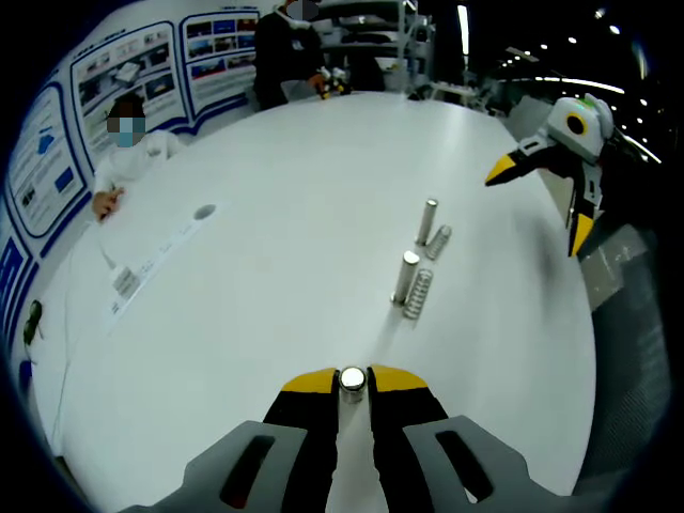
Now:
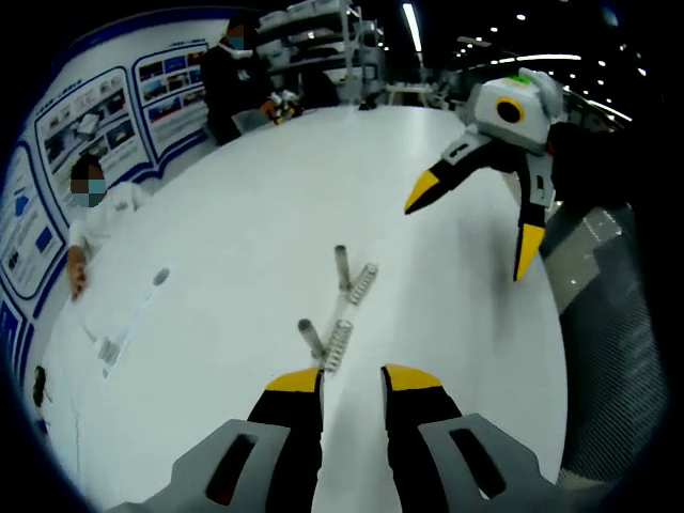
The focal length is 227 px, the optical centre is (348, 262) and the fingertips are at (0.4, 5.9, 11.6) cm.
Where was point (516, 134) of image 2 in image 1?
[578, 143]
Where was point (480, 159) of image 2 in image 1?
[542, 159]
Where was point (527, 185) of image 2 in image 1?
[581, 186]
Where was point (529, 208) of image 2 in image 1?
[583, 203]
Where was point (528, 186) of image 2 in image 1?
[582, 186]
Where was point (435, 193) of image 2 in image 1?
[510, 175]
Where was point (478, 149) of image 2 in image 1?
[546, 148]
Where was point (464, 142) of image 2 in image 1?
[535, 141]
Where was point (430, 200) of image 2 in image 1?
[506, 179]
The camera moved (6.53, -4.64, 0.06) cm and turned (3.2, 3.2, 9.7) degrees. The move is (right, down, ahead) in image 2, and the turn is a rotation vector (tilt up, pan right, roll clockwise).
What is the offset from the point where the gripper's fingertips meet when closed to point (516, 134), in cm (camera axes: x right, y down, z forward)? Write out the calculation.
In image 1: (578, 143)
Lens distortion: too large to triangulate
Estimated depth ≈ 14.1 cm
Right of the camera ≈ 15.6 cm
Down from the camera ≈ -11.8 cm
Offset = (right, down, depth) - fingertips = (15.6, -11.8, 14.1) - (0.4, 5.9, 11.6) = (15.2, -17.7, 2.5) cm
Would the fingertips close on that exact spot? no
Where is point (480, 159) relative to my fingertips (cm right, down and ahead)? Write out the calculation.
In image 1: (542, 159)
Lens distortion: too large to triangulate
Estimated depth ≈ 18.8 cm
Right of the camera ≈ 13.6 cm
Down from the camera ≈ -10.5 cm
Offset = (right, down, depth) - fingertips = (13.6, -10.5, 18.8) - (0.4, 5.9, 11.6) = (13.2, -16.4, 7.2) cm
Would the fingertips close on that exact spot? no
